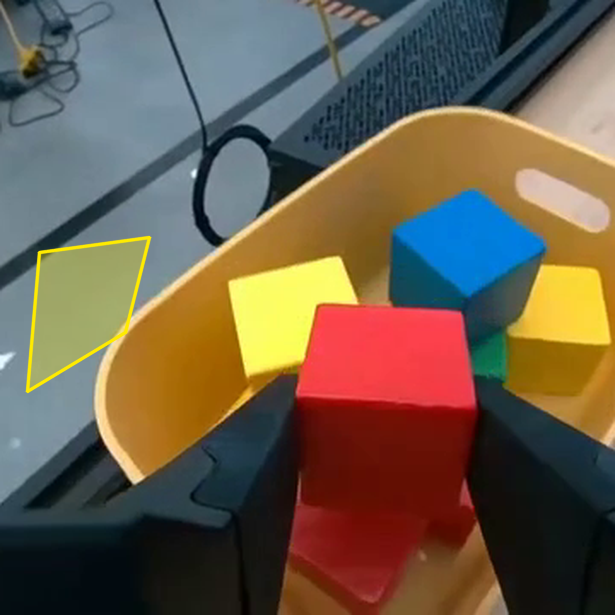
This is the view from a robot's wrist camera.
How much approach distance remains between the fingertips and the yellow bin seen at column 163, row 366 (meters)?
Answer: 0.030 m.
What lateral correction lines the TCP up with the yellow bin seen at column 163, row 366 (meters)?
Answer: 0.052 m left.
